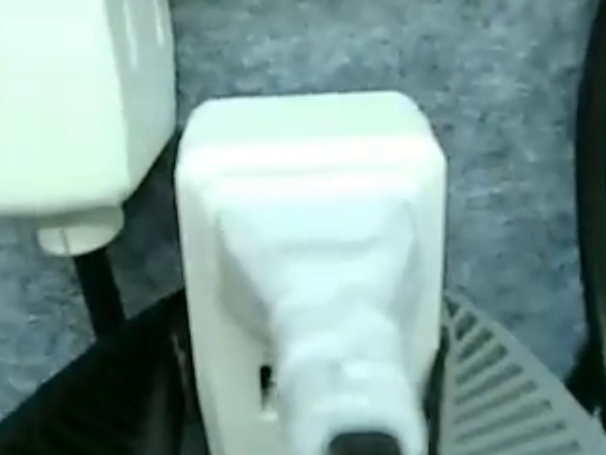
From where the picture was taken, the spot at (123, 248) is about 11 cm away.
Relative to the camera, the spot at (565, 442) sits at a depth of 9 cm.
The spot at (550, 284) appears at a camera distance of 11 cm.
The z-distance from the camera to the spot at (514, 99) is 10 cm.
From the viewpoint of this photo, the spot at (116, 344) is 11 cm away.
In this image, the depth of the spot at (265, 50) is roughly 10 cm.
